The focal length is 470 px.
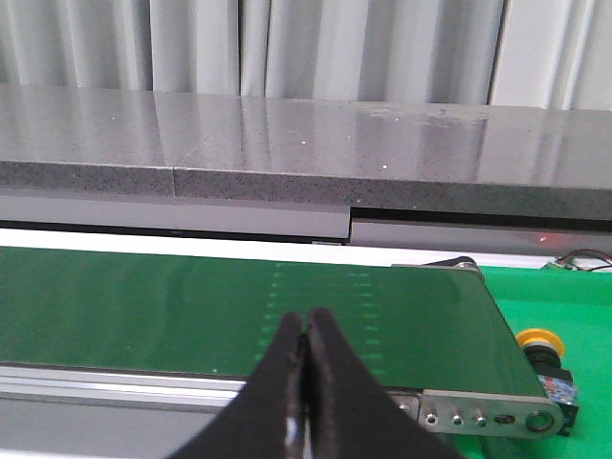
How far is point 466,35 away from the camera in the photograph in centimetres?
109.5

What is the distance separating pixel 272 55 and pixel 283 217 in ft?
2.010

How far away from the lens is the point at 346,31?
3.551 feet

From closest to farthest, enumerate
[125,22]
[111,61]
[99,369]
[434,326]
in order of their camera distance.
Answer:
[99,369] < [434,326] < [125,22] < [111,61]

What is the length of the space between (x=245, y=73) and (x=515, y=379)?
0.988 metres

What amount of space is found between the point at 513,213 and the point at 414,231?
12.0 centimetres

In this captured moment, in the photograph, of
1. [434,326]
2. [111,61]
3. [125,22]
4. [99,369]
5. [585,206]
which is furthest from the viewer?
[111,61]

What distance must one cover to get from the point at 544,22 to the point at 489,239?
69.7 centimetres

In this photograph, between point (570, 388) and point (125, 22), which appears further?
point (125, 22)

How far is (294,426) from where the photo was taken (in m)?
0.069

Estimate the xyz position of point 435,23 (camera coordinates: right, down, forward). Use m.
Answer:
(0.298, -0.437, 1.065)

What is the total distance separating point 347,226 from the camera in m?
0.617

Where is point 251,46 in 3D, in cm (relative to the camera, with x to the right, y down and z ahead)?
(-11.8, -39.9, 109.7)

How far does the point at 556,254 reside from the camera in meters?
0.608

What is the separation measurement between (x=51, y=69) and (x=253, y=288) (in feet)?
3.581

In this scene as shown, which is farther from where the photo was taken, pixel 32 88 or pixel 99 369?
pixel 32 88

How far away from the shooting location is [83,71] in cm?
115.9

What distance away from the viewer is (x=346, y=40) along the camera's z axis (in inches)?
42.97

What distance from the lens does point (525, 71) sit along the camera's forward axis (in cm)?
109.5

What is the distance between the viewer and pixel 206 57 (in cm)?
112.4

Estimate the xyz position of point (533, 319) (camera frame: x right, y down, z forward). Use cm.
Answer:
(22.7, 10.0, 46.8)

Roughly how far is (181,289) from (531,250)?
0.456 meters

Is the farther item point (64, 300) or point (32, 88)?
point (32, 88)
